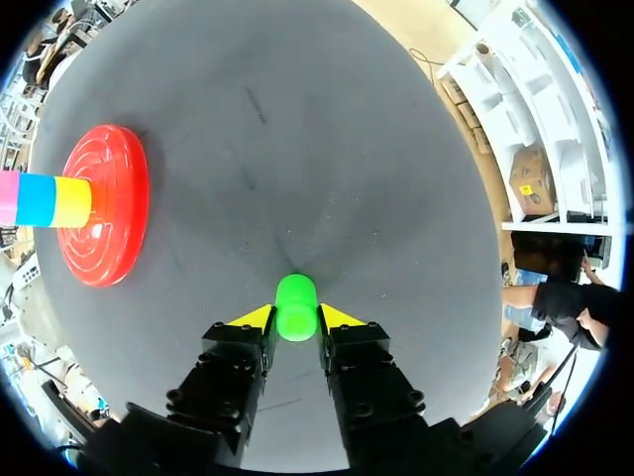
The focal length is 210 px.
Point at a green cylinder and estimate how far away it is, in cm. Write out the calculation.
Location: (295, 297)
Opposite edges: (276, 307), (317, 307)
Apparent span = 317 − 276 = 41 px
Actual span ≈ 2.0 cm
Distance = focal length × actual span ÷ apparent span = 210 × 2.0 ÷ 41 = 10.2 cm
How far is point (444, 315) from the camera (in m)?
0.163
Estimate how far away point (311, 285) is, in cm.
14.2
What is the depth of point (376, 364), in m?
0.064
